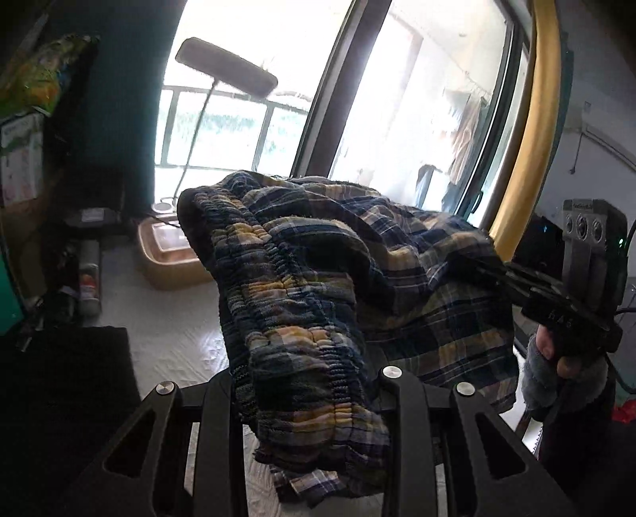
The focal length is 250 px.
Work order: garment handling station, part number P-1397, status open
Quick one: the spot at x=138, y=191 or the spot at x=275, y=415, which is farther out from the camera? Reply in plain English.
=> Of the pair the spot at x=275, y=415 and the spot at x=138, y=191, the one farther out is the spot at x=138, y=191.
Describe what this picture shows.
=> Black grippers are at a piece of plaid clothing with an elastic-looking gathered band, held up over a white surface in a room with large bright windows, while a hand holds another black device on the right.
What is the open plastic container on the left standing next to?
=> It is next to the glass door or window, at the base of the thin-stemmed lamp-like object.
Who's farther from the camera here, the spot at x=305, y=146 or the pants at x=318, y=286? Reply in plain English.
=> Between the spot at x=305, y=146 and the pants at x=318, y=286, the more distant from the lens is the spot at x=305, y=146.
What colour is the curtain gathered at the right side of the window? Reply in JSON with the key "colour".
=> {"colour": "yellow"}
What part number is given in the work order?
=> The part number in the work order is P-1397.
